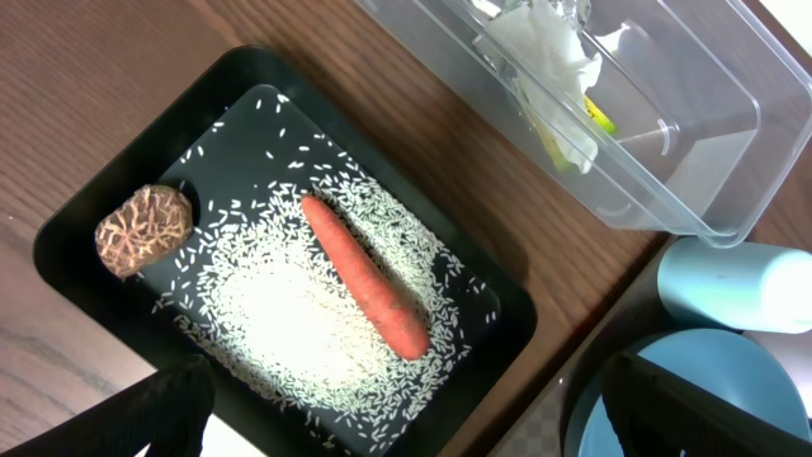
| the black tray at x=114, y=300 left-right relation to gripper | left |
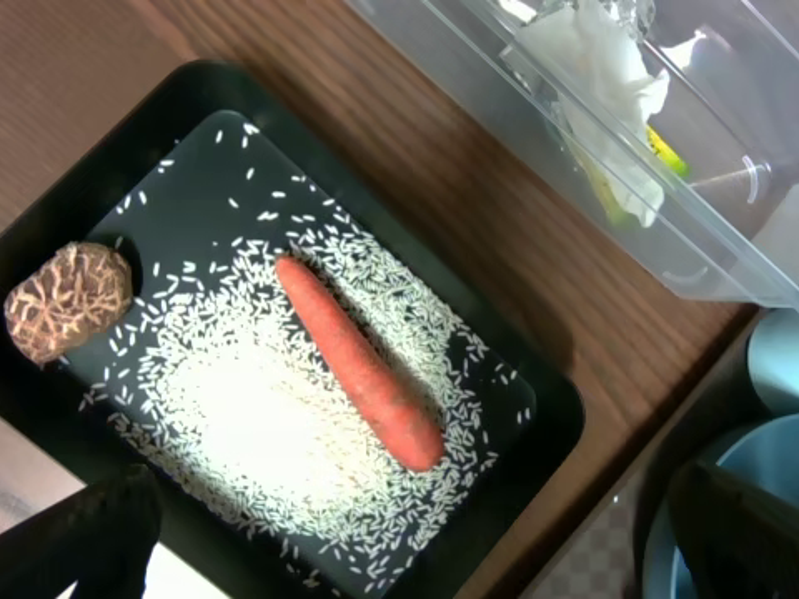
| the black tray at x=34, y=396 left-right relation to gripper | left |
